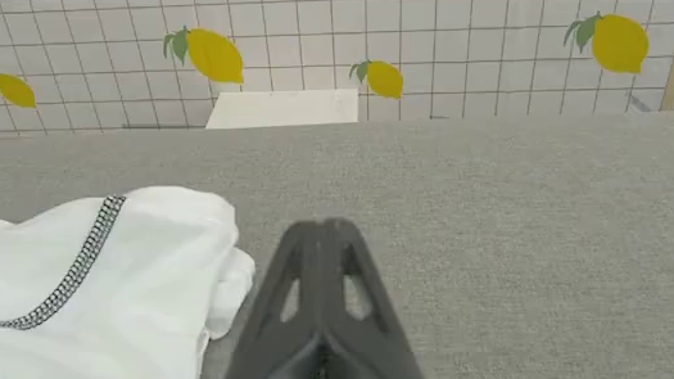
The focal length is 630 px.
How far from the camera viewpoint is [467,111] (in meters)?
0.976

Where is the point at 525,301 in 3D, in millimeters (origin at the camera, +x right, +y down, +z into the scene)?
(84, 50, 284)

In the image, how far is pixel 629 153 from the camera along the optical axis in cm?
38.5

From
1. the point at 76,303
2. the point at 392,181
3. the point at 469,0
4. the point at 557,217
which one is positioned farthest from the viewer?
the point at 469,0

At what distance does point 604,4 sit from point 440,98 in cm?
25.2

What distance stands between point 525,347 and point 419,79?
725 mm

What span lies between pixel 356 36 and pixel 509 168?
1.895ft

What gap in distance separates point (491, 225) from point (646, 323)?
0.283 ft

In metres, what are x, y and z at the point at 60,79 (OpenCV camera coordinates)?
(-0.432, -0.175, 0.958)

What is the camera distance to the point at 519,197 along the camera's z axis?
34.9 cm

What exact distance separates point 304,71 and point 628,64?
0.468 m

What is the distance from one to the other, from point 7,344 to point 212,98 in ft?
2.577

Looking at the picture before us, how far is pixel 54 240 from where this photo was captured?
0.835 ft

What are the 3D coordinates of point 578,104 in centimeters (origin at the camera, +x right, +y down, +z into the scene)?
(36.2, -12.8, 96.4)

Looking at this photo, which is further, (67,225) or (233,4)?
(233,4)

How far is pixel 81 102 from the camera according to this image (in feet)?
3.222

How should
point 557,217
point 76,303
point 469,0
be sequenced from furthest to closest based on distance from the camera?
point 469,0, point 557,217, point 76,303

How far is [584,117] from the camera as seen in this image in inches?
16.91

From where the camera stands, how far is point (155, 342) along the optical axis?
0.234 metres

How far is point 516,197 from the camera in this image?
35.0 cm

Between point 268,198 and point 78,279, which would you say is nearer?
point 78,279

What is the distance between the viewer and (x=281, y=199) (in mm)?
359

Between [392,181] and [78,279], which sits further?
[392,181]
